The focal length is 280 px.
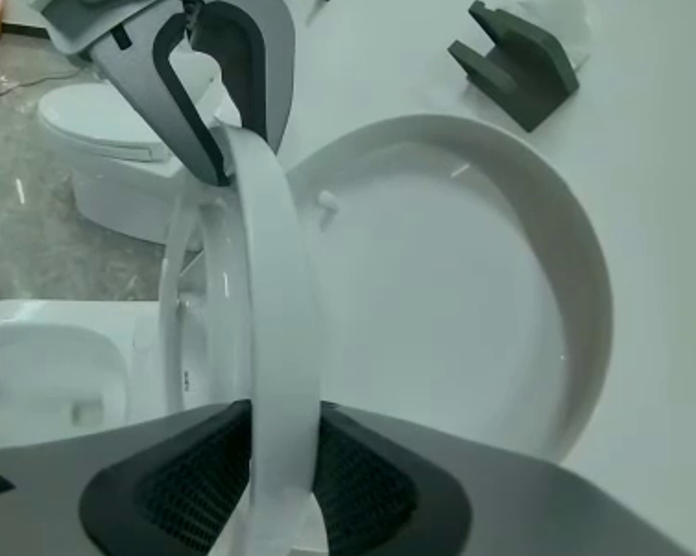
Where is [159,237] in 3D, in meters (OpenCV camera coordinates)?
(-0.680, -0.145, 0.855)

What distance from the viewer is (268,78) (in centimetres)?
12.5

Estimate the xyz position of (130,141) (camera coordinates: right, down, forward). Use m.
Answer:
(-0.560, -0.365, 0.538)

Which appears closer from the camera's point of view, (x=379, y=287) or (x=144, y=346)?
(x=379, y=287)

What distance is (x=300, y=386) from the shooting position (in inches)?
3.54

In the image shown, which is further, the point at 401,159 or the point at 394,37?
the point at 394,37

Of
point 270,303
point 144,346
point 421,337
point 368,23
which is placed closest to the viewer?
point 270,303

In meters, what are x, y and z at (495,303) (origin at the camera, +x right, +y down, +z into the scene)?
(0.101, 0.018, 0.188)

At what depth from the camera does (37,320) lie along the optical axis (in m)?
0.28

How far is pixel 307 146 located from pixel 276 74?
2.376 feet

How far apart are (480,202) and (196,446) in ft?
0.73

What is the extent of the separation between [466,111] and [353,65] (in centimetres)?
44.0

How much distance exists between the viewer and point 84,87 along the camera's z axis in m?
0.50

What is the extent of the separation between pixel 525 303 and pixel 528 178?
0.265ft

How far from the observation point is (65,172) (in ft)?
2.33

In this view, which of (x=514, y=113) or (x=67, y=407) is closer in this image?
(x=514, y=113)

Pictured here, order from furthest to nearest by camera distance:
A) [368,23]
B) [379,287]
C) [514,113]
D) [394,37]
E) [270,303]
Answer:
[368,23] → [394,37] → [514,113] → [379,287] → [270,303]

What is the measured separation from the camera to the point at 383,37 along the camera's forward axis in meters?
0.57

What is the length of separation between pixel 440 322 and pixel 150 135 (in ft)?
2.71

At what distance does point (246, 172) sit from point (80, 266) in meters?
0.98

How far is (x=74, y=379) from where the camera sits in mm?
390

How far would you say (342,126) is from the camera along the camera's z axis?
0.66 meters

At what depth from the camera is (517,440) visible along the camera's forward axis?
15.8 cm
